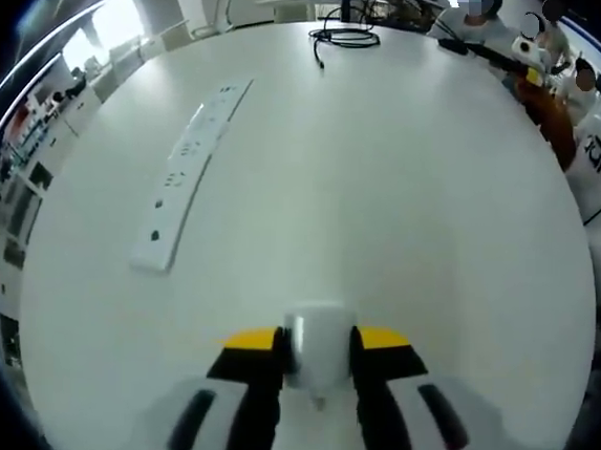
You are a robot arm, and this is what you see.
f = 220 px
> Distance of the surface at (438, 316) relative to the white table at (391, 184)?
0.117 m
> Tell me how far into the scene the white table at (391, 184) sits, measured from the camera.
0.180 m
> The surface at (299, 285) or the surface at (407, 103), which one's closer?
the surface at (299, 285)
